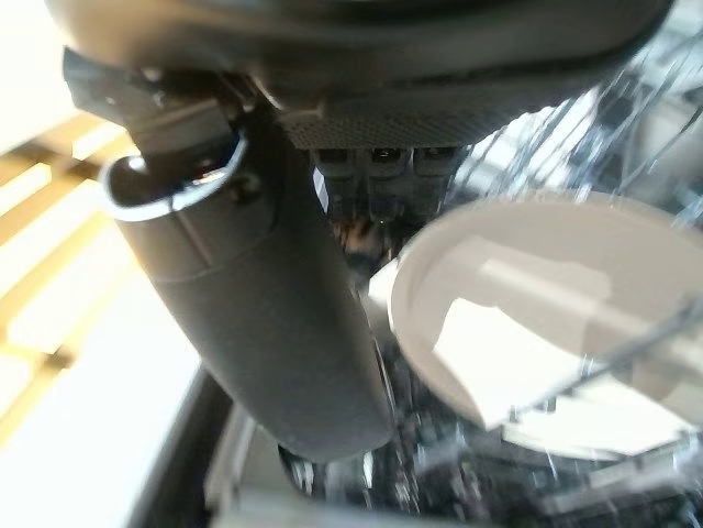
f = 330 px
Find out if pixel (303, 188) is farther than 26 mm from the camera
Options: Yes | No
Yes

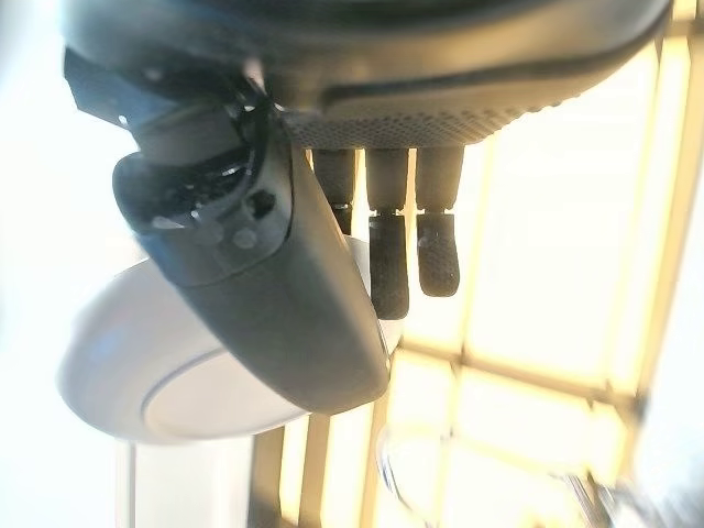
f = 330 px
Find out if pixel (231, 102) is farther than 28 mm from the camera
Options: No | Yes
Yes

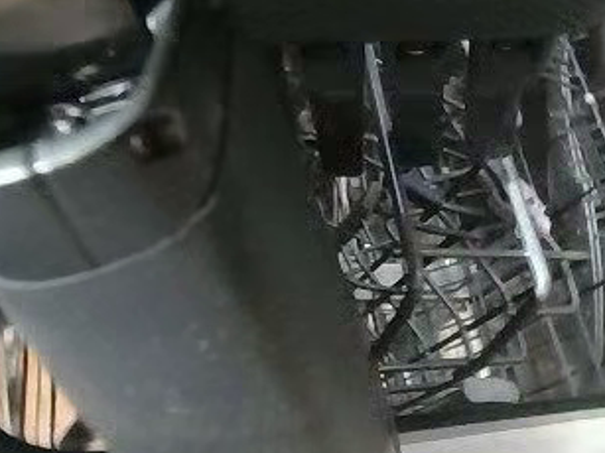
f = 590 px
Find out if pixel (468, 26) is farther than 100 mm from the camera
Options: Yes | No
No

